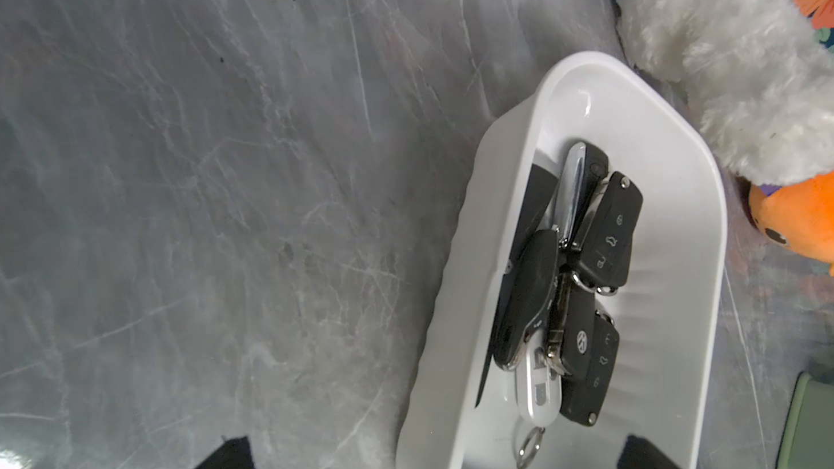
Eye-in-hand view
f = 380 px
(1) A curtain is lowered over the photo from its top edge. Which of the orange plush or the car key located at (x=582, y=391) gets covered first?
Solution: The orange plush.
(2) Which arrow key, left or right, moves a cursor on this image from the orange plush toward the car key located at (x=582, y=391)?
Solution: Left.
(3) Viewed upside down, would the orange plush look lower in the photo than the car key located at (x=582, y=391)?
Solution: Yes.
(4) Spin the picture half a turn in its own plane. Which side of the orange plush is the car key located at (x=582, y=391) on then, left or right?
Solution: Right.
